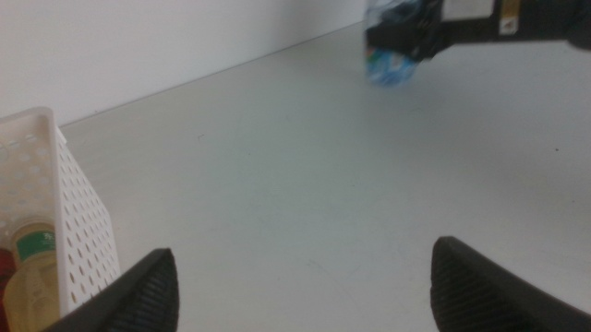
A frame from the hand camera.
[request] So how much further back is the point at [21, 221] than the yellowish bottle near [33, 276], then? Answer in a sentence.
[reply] Subtracting the depth of the yellowish bottle near [33, 276] from that of the point at [21, 221] gives 2.8 inches.
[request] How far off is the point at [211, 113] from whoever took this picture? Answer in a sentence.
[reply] The picture puts the point at [211, 113] at a depth of 22.3 inches.
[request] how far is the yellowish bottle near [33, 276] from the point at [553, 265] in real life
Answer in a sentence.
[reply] The yellowish bottle near [33, 276] lies at a distance from the point at [553, 265] of about 17.7 inches.
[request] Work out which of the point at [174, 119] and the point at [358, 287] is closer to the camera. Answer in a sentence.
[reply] Looking at the point at [174, 119] and the point at [358, 287], the camera sits closer to the point at [358, 287].
